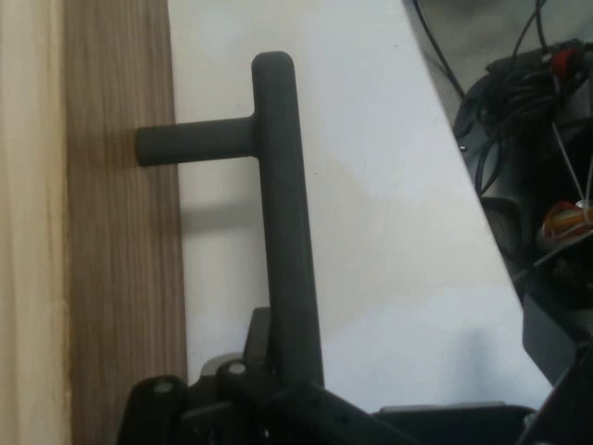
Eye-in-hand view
Q: What's the depth to the point at [367, 265]? (Unit: m)
A: Around 0.241 metres.
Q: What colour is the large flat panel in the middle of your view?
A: White
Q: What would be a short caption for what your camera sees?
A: Robot gripper at a cabinet-style bar handle
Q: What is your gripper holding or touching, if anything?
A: A dark bar handle
